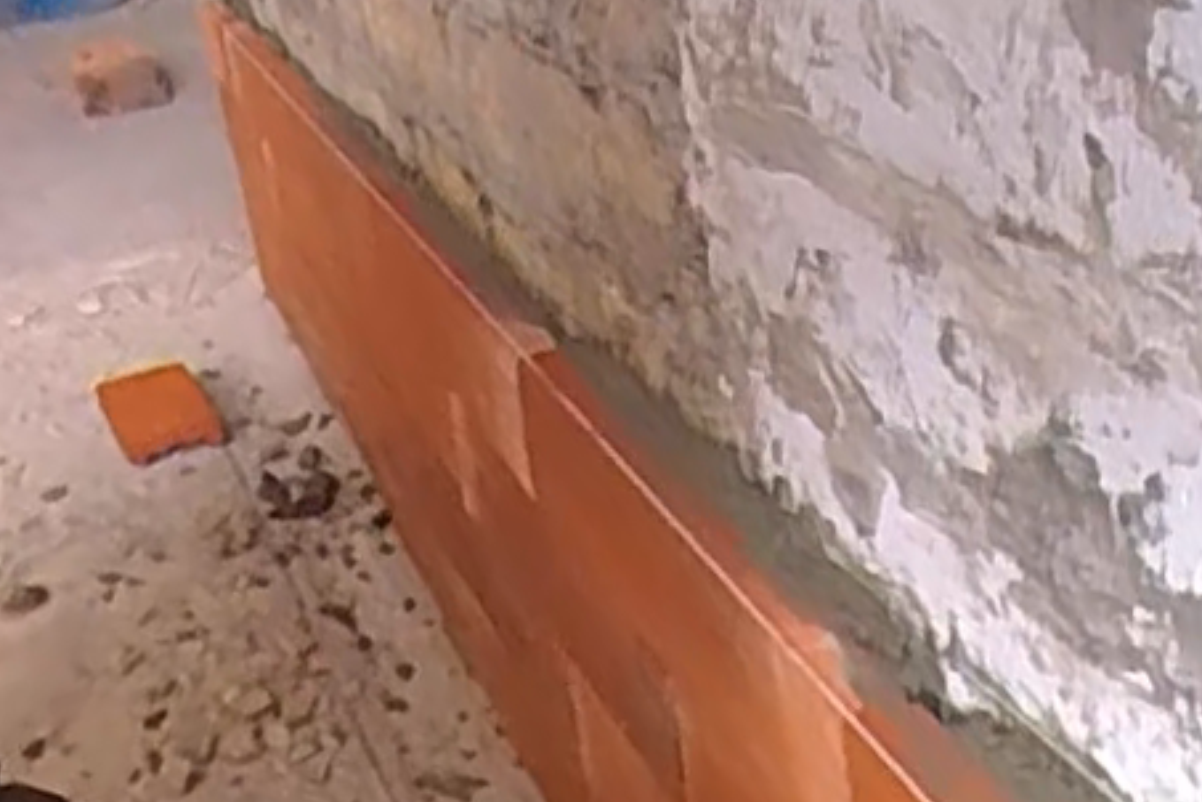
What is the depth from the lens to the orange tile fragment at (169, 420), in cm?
110.4
